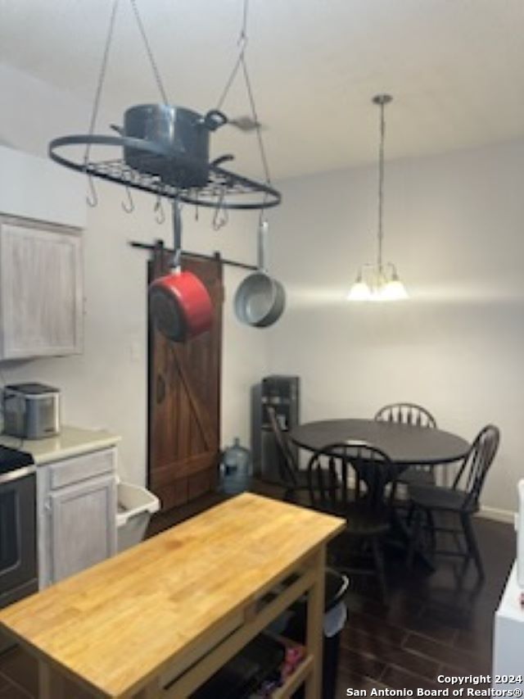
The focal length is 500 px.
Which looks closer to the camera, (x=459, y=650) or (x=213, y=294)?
(x=459, y=650)

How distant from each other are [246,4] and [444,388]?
307cm

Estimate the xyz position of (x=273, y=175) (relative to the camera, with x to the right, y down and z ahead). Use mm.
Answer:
(105, -1655, 4758)

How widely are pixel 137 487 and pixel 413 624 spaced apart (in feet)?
5.94

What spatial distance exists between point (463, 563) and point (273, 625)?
1.85 meters

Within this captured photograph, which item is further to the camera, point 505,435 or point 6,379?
point 505,435

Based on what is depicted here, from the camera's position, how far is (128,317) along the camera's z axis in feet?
11.8

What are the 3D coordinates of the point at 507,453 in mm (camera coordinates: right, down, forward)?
(1886, 800, 3838)

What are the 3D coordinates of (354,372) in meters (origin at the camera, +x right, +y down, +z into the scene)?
(0.84, 0.21, 4.55)

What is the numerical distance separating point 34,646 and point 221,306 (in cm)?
358

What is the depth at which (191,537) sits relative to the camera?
1642mm

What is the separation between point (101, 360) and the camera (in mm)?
3410

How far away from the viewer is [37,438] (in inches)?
103

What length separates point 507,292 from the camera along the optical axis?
12.5 feet

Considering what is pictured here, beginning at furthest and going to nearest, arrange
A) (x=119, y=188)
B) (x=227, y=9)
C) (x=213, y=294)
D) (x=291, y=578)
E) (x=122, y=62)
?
(x=213, y=294) > (x=119, y=188) > (x=122, y=62) > (x=227, y=9) > (x=291, y=578)

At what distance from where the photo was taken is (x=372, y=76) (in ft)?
9.19

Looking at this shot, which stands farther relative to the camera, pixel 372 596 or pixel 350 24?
pixel 372 596

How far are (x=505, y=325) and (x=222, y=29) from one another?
2.85m

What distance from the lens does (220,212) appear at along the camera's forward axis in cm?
457

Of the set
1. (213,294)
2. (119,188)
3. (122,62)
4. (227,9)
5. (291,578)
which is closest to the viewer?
(291,578)

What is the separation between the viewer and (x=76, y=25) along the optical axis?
2.34m

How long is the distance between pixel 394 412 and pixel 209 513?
2.81 meters

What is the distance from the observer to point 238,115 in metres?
3.37
